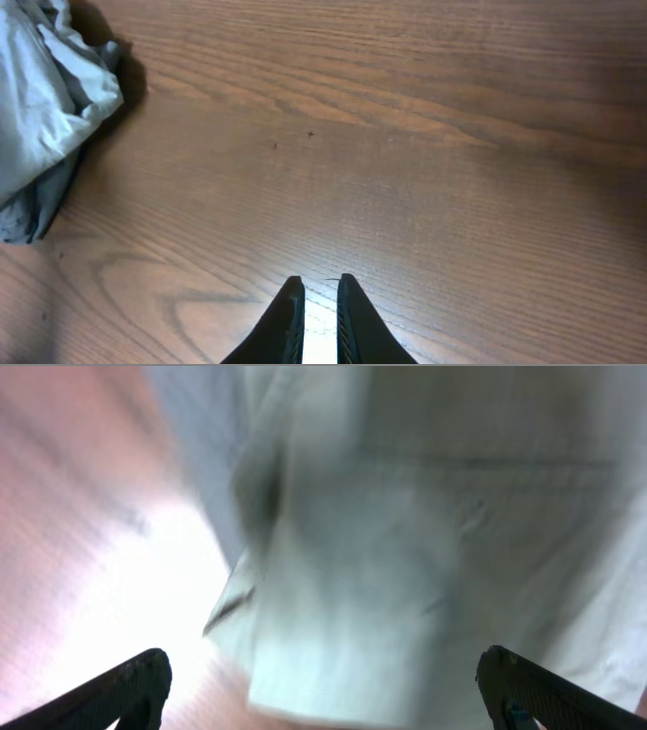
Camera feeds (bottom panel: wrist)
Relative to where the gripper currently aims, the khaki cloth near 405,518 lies 4 centimetres to the right and 2 centimetres up.
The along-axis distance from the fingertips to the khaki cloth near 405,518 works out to 7 centimetres.
